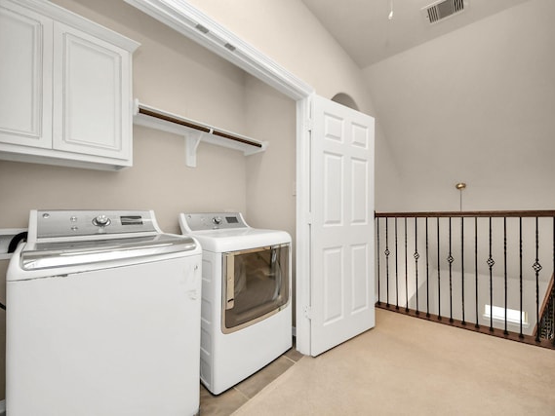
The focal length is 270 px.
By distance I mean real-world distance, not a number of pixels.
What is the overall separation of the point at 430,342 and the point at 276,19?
2742 millimetres

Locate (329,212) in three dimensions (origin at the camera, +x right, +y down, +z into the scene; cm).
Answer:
(41, 4, 212)

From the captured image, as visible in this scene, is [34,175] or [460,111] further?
[460,111]

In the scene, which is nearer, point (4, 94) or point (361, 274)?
point (4, 94)

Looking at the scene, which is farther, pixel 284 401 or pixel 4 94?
pixel 284 401

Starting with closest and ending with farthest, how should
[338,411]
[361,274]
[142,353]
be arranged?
1. [142,353]
2. [338,411]
3. [361,274]

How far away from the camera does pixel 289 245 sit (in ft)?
6.86

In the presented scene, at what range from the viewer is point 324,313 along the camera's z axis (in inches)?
81.9

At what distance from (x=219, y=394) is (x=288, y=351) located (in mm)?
643

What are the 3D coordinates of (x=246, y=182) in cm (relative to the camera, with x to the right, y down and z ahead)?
(-32, -26, 279)

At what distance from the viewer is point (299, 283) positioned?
2.12 m

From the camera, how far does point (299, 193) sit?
2.08m

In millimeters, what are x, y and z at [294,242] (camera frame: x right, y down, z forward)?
(151, 303, 2381)

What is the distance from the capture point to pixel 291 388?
1665 millimetres

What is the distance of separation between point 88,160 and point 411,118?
3.43 metres

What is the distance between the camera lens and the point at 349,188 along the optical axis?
2.27 m

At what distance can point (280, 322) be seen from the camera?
2.00 metres

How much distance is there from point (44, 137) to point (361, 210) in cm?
219

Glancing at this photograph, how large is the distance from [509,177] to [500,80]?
51.5 inches

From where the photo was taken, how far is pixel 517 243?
147 inches

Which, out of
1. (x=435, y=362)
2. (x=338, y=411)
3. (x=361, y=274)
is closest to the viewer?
(x=338, y=411)

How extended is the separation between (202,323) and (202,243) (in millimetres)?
513

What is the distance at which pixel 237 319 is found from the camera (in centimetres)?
170
